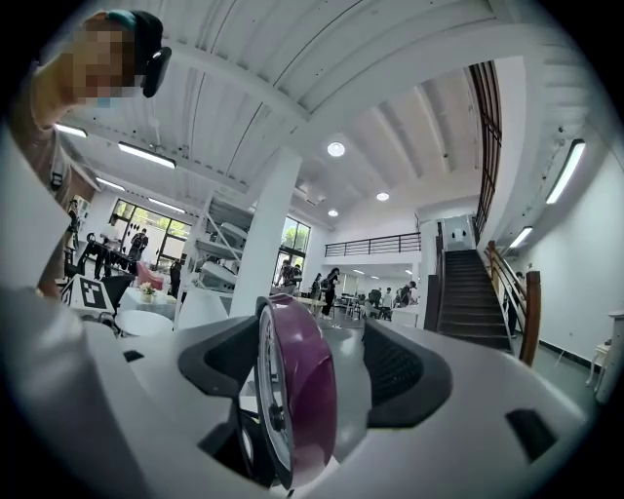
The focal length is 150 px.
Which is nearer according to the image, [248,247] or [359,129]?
[248,247]

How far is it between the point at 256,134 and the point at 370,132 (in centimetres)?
464.5

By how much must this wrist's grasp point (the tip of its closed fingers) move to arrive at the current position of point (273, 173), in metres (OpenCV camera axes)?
(-0.372, -0.797, 1.264)

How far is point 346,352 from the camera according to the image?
202.7 cm

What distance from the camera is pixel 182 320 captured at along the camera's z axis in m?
1.131

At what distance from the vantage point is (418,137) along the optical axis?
3.883 meters

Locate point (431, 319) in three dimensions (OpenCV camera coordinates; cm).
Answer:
(157.8, 93.9, 150.2)

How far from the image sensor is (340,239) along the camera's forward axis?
7987mm

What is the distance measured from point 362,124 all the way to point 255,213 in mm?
5181

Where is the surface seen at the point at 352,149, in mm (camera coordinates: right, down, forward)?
(1614, -3838, 5024)

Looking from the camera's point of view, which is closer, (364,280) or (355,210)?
(364,280)

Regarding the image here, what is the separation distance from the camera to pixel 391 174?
6.038 meters

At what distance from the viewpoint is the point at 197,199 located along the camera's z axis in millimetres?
3558

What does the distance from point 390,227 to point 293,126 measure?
252.01 inches

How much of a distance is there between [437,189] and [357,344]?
277.09 inches

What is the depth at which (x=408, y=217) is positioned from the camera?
602.0 centimetres

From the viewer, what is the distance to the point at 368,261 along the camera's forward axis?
6674 millimetres

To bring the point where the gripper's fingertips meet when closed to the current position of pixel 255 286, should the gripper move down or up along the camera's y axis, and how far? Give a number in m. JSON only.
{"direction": "down", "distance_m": 0.266}

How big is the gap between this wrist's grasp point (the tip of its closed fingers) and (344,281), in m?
7.625

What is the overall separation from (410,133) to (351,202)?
15.484 feet

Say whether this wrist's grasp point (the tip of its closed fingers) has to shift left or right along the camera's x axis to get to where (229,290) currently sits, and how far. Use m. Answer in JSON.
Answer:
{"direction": "left", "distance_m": 0.776}

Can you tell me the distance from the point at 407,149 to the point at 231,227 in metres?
6.632

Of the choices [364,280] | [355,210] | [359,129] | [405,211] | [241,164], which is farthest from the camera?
[355,210]

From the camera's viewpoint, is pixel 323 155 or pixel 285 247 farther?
pixel 285 247

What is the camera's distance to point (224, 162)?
6.890 feet

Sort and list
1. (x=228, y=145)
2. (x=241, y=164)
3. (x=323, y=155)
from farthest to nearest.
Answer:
(x=323, y=155), (x=241, y=164), (x=228, y=145)

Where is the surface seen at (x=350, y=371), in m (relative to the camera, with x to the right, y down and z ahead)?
(0.481, 1.518, 1.454)
